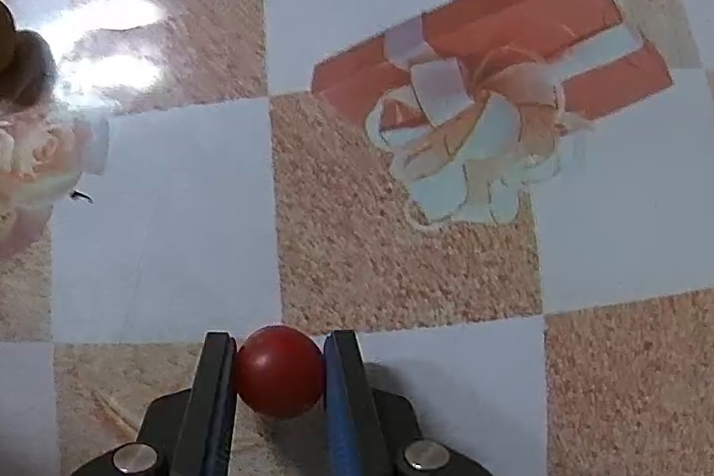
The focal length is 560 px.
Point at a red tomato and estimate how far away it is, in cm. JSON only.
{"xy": [277, 363], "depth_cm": 11.3}
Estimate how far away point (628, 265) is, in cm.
12.5
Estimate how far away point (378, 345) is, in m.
0.133
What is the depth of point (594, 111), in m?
0.133
